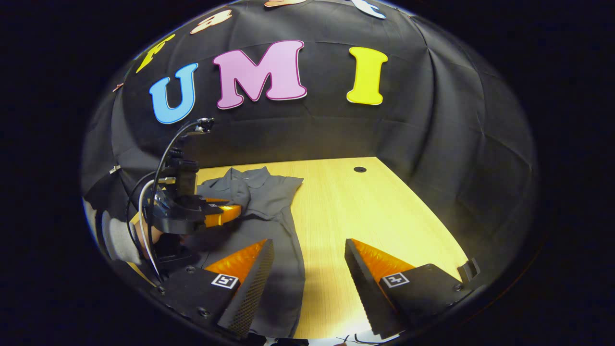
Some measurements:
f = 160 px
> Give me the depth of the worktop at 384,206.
39.0 cm
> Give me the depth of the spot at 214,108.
49.8 cm
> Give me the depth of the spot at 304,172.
61.4 cm
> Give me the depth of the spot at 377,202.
41.5 cm
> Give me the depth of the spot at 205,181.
57.5 cm
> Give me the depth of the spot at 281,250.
28.8 cm
